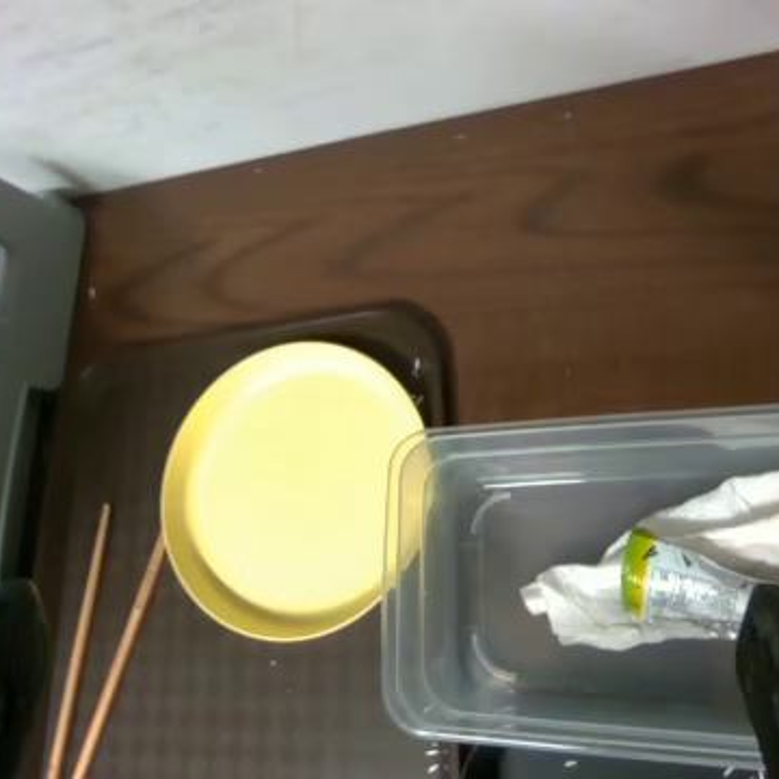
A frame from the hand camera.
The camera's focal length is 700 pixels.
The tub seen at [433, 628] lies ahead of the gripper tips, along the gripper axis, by 17.7 centimeters.
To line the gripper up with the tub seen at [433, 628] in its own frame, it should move 2.2 centimeters to the right and 16.5 centimeters down.
